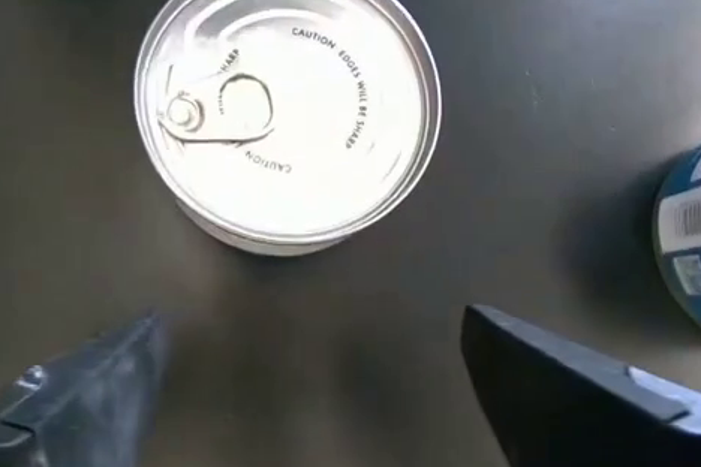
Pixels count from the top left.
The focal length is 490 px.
In the gripper's forward direction, the gap from the tips to the lid located at x=288, y=110 measures 1.3 inches.
The in-plane displacement between the gripper axis and the lid located at x=288, y=110 amounts to 0.3 inches left and 1.8 inches up.
